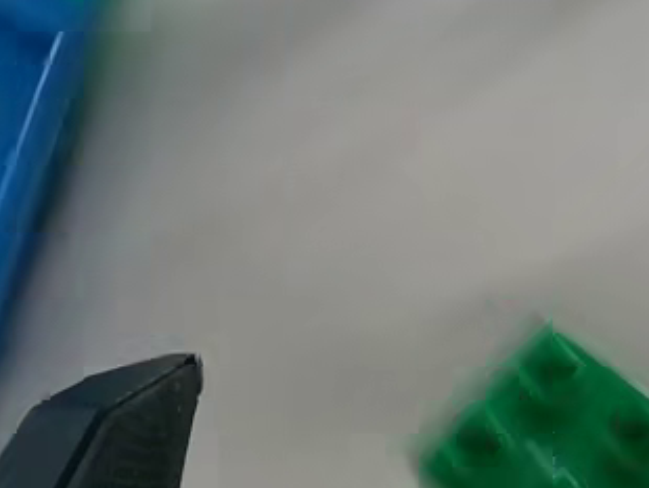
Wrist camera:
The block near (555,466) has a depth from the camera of 0.115 m.
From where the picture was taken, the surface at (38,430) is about 0.075 m away.
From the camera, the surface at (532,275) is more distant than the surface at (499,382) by 0.029 m.
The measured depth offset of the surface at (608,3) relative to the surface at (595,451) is 0.083 m.
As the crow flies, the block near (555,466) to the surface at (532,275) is 0.048 m.
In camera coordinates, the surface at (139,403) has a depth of 0.083 m.
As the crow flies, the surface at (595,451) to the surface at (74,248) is 0.140 m.
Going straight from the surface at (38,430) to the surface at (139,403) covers 0.011 m.
